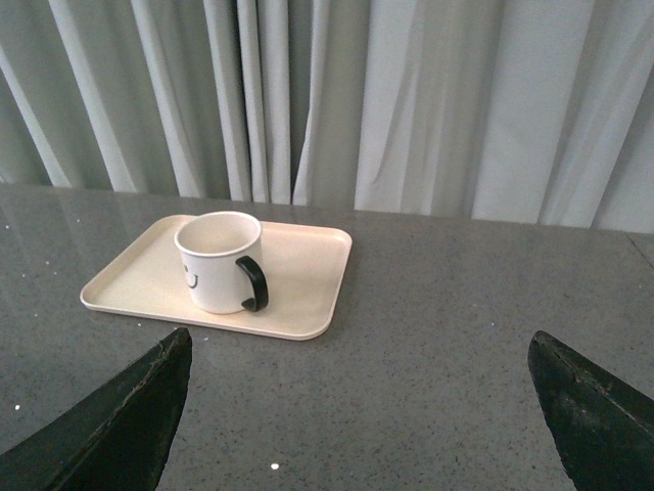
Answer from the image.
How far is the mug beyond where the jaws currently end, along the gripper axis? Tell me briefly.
Close to 28.8 centimeters.
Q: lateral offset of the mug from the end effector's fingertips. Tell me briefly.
Estimate: 10.8 centimeters left.
